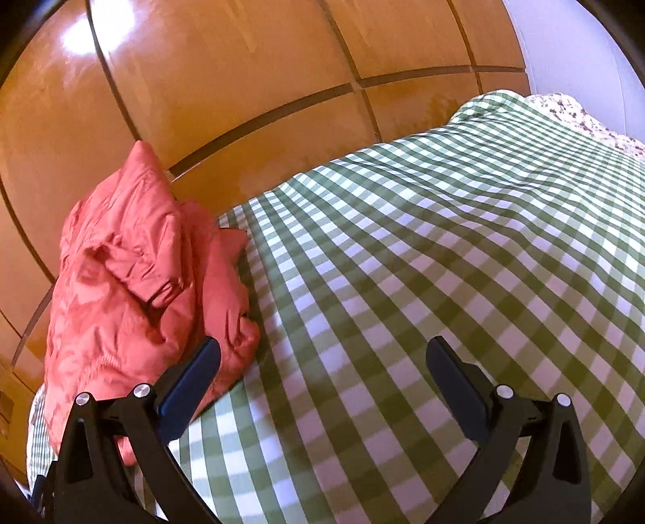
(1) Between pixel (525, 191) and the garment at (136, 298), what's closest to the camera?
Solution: The garment at (136, 298)
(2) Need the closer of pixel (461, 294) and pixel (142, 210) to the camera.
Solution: Pixel (461, 294)
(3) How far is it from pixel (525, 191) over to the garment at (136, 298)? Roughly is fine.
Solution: 0.35 m
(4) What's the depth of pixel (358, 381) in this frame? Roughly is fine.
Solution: 0.12 m
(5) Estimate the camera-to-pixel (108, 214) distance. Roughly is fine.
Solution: 0.16 m
